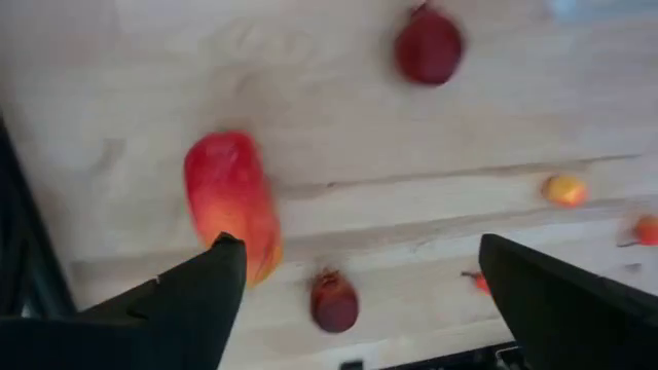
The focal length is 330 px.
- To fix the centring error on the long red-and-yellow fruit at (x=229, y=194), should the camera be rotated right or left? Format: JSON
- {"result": "left"}
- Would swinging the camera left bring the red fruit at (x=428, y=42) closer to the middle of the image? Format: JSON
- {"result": "no"}
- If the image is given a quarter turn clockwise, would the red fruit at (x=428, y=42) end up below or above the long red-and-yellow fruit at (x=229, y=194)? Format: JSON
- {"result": "below"}
